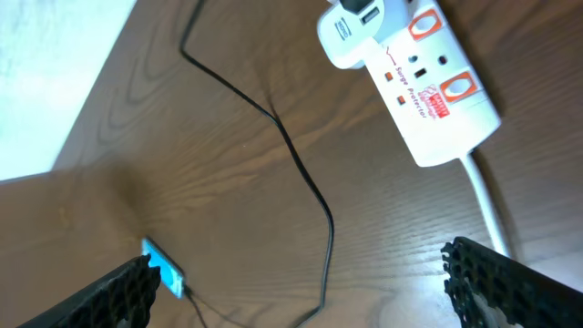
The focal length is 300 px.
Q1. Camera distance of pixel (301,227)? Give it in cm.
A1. 36.7 cm

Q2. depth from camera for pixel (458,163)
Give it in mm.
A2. 247 mm

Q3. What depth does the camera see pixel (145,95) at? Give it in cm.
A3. 51.9 cm

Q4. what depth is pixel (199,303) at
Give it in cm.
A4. 56.4 cm

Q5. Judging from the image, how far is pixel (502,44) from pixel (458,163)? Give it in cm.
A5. 9.4 cm

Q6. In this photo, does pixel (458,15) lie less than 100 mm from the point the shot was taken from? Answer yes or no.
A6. no

